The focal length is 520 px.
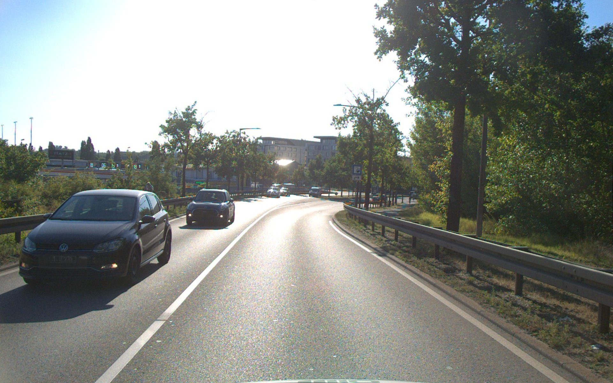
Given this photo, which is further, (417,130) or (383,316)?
(417,130)

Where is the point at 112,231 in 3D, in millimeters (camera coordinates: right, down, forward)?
(-3320, 682, 8610)

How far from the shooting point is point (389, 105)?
2416cm

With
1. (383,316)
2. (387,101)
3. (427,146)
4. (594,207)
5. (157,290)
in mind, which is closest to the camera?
(383,316)

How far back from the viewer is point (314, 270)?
9.99 m

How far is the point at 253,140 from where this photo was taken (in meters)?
73.7

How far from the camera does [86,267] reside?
8.27 metres

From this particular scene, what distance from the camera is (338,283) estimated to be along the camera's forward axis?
8.54 m

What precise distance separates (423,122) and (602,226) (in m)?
18.6

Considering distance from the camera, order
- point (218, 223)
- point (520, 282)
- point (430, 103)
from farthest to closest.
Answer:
1. point (218, 223)
2. point (430, 103)
3. point (520, 282)

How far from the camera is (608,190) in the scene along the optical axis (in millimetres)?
16190

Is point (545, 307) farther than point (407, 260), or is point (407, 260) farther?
point (407, 260)

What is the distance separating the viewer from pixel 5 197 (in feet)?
63.2

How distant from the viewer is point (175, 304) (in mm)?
6859

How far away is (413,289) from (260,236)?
358 inches

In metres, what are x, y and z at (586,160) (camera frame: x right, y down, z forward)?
(8.83, -0.87, 16.56)

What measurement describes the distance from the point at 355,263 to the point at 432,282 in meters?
2.49

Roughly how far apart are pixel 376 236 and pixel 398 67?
6181mm

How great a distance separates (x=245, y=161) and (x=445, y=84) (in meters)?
61.9

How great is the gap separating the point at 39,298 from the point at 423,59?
885 centimetres

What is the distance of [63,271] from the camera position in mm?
8310

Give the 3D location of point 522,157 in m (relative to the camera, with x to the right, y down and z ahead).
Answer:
(7.48, -1.03, 18.25)

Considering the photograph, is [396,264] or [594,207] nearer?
[396,264]
